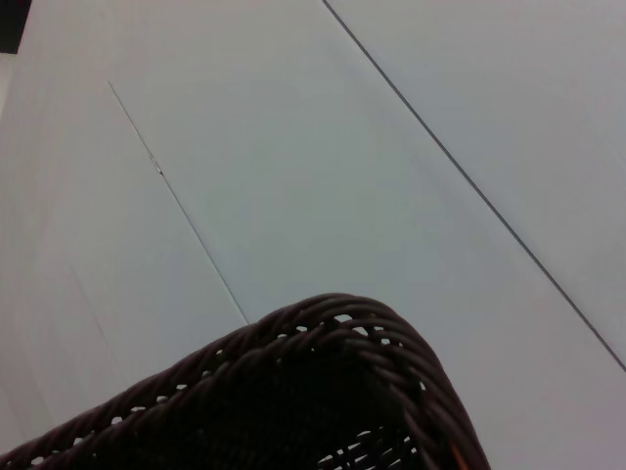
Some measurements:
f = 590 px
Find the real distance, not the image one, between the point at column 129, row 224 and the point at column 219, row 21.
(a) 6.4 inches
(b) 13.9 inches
(b)
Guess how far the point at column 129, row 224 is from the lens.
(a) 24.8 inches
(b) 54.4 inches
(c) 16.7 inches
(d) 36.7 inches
(d)
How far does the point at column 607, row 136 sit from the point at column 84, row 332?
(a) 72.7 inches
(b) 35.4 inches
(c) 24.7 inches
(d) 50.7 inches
(b)
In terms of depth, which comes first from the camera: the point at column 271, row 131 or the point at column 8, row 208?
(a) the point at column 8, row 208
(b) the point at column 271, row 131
(b)
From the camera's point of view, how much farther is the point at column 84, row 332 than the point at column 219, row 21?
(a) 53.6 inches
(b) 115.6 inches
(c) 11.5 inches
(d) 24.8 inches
(c)
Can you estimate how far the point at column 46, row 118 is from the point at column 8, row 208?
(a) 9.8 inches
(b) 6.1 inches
(a)
